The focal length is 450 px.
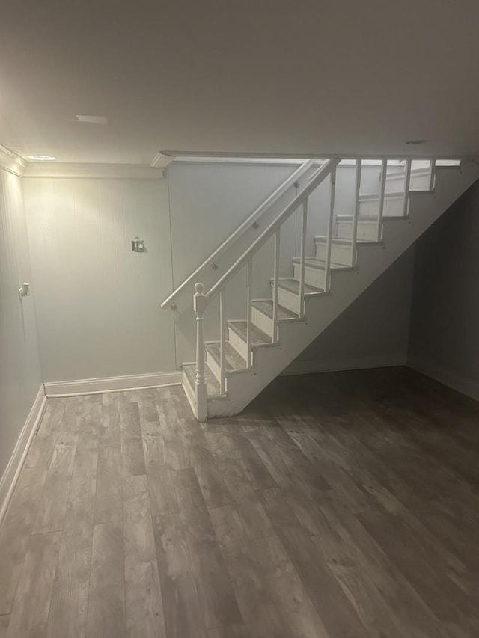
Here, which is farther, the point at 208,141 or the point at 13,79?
the point at 208,141

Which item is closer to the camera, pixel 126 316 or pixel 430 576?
pixel 430 576

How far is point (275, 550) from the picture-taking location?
2.00m

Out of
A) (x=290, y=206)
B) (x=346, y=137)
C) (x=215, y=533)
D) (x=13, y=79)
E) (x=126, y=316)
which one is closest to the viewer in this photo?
(x=13, y=79)

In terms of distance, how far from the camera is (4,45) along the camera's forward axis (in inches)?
44.8

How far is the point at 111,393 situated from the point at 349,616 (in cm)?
268

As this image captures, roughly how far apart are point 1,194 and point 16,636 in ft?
7.44

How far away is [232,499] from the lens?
2369mm

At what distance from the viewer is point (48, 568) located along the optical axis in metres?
1.91

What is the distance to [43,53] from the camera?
1.19m

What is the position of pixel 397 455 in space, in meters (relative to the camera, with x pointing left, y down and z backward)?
(-0.97, 0.84, -2.79)

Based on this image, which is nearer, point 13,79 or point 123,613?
point 13,79

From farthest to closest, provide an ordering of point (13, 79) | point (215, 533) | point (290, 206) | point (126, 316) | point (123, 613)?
point (126, 316) > point (290, 206) > point (215, 533) > point (123, 613) > point (13, 79)

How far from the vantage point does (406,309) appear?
4.46 m

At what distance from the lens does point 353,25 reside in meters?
1.03

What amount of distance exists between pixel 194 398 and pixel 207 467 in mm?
791

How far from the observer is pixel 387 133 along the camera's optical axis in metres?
2.34

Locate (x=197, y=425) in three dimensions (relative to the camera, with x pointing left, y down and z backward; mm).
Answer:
(296, 757, -3234)

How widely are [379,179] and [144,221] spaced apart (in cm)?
215

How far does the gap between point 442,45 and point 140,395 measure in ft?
10.6

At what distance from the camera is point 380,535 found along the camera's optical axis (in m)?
2.09

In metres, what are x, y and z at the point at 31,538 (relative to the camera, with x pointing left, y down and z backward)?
(0.96, 1.01, -2.09)

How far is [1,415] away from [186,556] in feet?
3.91
